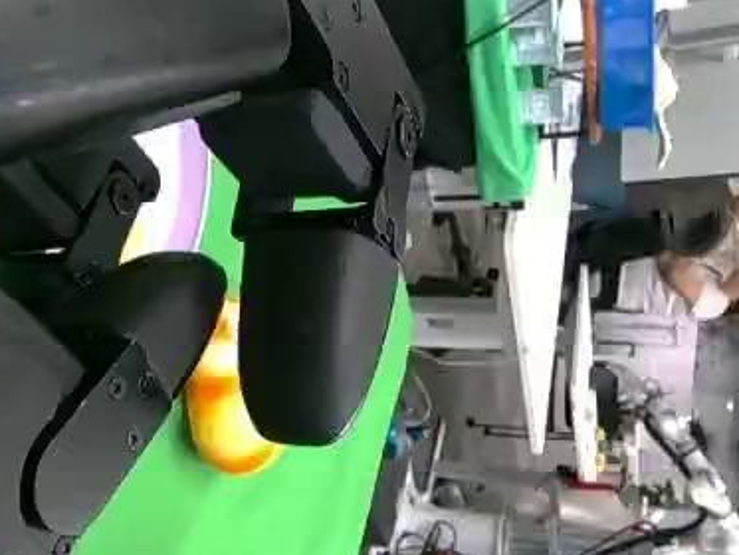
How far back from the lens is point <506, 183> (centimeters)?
109.3 cm
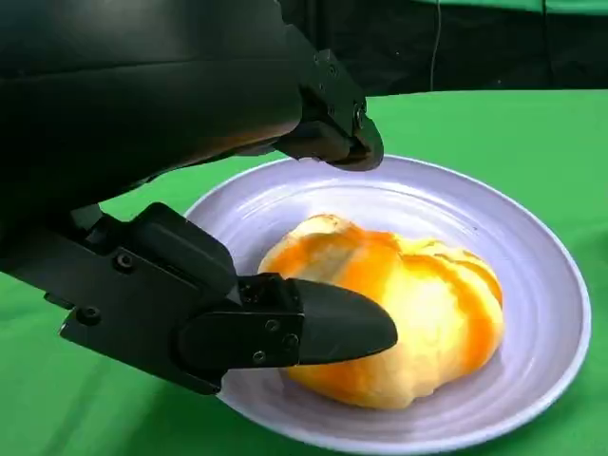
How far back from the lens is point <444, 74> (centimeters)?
71.4 cm
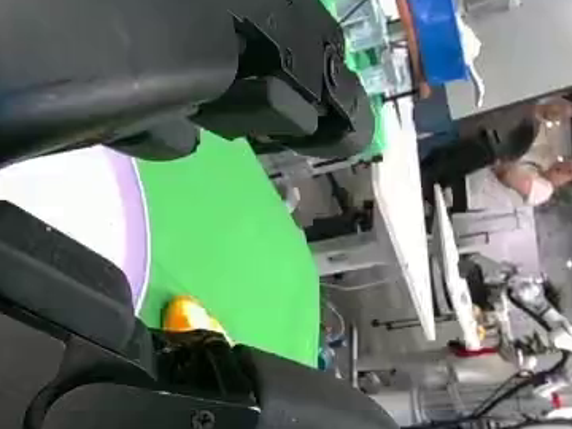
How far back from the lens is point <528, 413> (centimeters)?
268.7 cm
